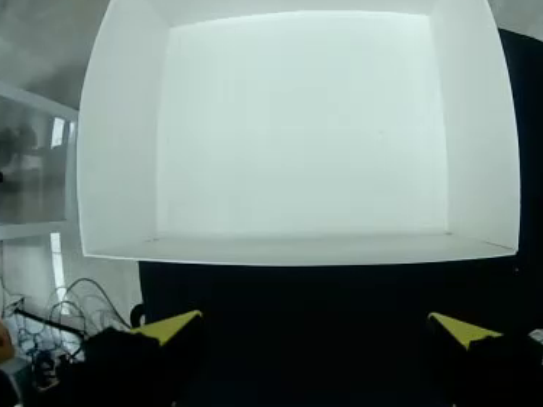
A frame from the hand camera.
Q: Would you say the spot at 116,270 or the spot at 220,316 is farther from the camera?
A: The spot at 116,270.
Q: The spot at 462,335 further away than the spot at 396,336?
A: No.
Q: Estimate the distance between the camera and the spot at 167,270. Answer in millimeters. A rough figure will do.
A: 379 millimeters.
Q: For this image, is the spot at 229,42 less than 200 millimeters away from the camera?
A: No.
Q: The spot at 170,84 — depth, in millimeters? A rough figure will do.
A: 376 millimeters.
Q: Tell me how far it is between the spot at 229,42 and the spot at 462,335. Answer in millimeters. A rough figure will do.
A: 404 millimeters.
